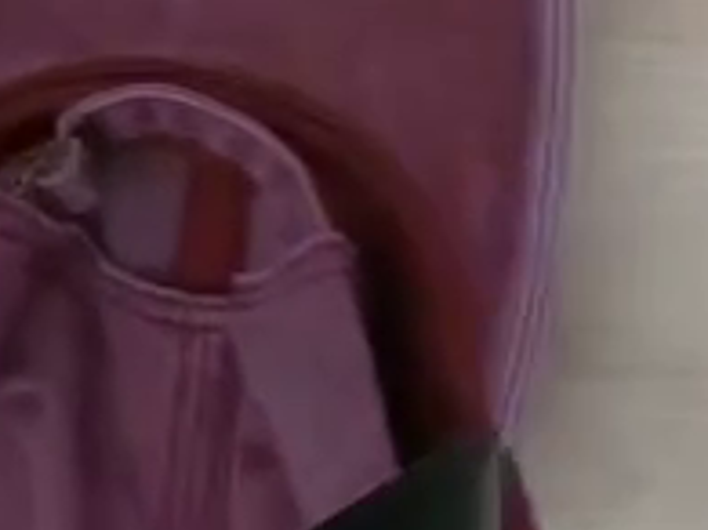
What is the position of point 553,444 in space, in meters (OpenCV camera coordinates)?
(0.051, 0.046, 0.293)

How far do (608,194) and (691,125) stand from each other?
0.03 meters

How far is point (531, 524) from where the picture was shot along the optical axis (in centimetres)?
23.6

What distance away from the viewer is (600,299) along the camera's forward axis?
27.8 cm

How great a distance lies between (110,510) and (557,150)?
0.15m

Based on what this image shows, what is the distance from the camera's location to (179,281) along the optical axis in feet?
0.93

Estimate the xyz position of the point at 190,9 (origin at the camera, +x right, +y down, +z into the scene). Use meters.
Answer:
(-0.032, -0.053, 0.257)

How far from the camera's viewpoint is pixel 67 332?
0.928 feet

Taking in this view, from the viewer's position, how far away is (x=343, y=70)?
0.26 m

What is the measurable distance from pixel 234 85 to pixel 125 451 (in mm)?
94

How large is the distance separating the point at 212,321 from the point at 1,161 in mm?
56

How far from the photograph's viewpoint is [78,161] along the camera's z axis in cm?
26.0

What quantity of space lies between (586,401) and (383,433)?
0.222ft

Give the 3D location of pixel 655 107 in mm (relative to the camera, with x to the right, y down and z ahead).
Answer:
(69, -36, 260)

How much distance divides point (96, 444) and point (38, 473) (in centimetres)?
1.6

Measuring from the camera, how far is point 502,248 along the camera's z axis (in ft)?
0.77

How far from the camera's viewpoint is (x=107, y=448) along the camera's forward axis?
295mm

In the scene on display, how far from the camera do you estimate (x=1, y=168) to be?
26.1cm
